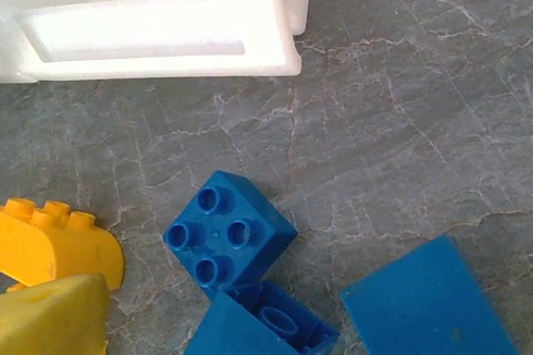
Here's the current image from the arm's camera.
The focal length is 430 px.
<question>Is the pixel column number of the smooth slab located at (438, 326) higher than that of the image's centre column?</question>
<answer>Yes.</answer>
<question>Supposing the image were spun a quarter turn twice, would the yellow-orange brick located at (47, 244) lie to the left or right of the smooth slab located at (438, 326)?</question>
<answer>Right.</answer>
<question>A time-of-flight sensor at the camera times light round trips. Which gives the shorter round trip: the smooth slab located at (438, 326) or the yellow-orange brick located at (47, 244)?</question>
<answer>The smooth slab.</answer>
